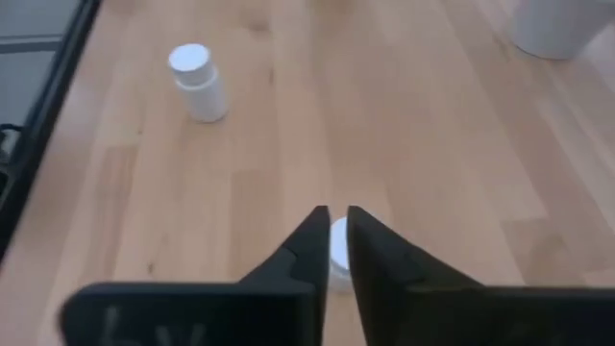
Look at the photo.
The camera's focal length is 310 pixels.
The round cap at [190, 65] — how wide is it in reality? approx. 32 mm
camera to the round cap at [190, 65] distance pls approx. 267 mm
